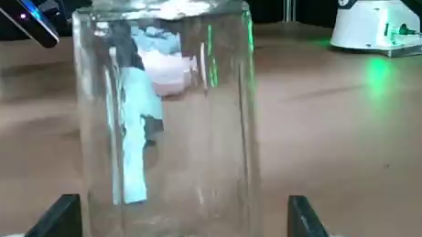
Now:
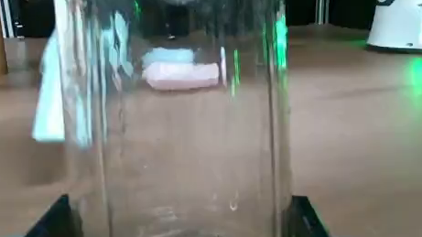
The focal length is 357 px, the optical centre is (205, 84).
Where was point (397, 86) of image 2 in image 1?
[357, 86]
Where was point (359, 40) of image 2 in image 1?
[323, 40]
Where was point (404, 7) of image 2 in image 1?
[362, 11]
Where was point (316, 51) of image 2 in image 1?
[284, 52]
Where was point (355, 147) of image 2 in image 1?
[319, 148]
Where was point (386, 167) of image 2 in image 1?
[345, 165]
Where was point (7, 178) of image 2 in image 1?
[4, 192]
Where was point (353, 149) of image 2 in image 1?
[317, 149]
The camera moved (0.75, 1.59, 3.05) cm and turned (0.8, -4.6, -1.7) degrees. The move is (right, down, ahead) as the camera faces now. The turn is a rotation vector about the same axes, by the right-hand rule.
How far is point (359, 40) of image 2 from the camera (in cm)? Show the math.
Same point in image 1: (323, 40)
Lens distortion: small
Corrected for the turn = (323, 40) rotated by (-0.8, 4.6, 1.7) degrees = (357, 48)
Disparity in y = 48 - 40 = 8 px, too small to triangulate
Estimated depth ~ 91.1 cm
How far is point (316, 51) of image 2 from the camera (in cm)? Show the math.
Same point in image 1: (284, 52)
Lens distortion: small
Corrected for the turn = (284, 52) rotated by (-0.8, 4.6, 1.7) degrees = (315, 59)
Disparity in y = 59 - 51 = 8 px, too small to triangulate
Estimated depth ~ 77.8 cm
